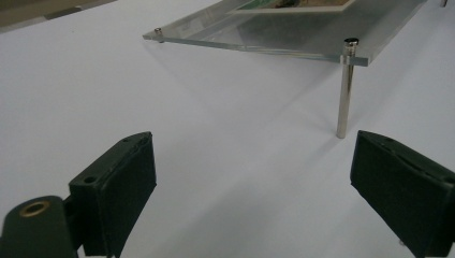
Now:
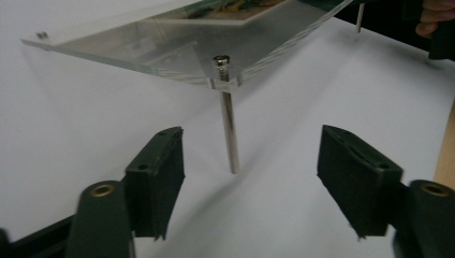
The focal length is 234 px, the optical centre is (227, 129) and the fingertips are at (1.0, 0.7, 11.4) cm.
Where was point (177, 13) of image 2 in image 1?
[266, 2]
